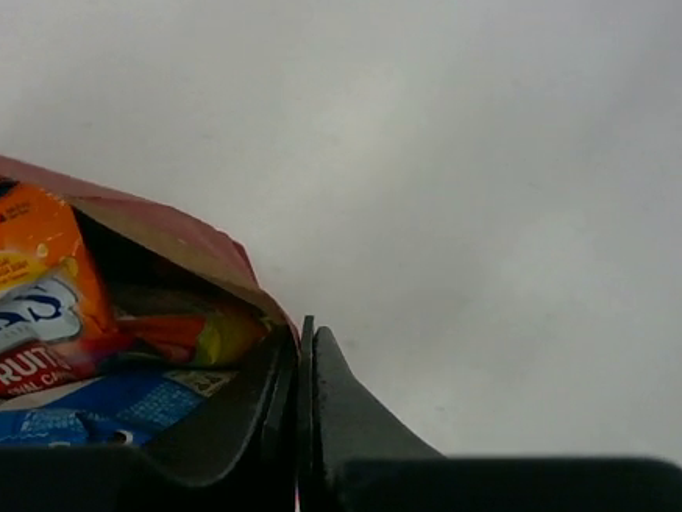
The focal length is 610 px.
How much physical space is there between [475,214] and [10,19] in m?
0.313

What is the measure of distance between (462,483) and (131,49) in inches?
15.35

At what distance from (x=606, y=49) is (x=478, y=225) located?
0.493 ft

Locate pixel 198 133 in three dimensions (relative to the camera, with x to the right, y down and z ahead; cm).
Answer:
(-8.8, -7.6, 37.5)

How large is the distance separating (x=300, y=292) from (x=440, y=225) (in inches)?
3.87

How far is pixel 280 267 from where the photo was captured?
374mm

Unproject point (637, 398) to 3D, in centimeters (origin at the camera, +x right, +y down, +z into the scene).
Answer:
(19.2, 9.2, 39.3)

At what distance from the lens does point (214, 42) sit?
14.99 inches

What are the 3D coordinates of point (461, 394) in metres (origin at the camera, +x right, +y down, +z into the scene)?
(0.075, 0.086, 0.380)

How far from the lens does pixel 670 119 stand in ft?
1.344

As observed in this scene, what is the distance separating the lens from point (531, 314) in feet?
1.276

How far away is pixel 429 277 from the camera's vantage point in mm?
384

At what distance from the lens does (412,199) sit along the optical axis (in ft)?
1.267

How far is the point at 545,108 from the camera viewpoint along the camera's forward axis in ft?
1.313

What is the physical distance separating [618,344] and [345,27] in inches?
10.60

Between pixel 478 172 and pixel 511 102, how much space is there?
52 mm

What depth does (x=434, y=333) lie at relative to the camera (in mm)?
381

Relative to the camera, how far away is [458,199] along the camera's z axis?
38.9cm
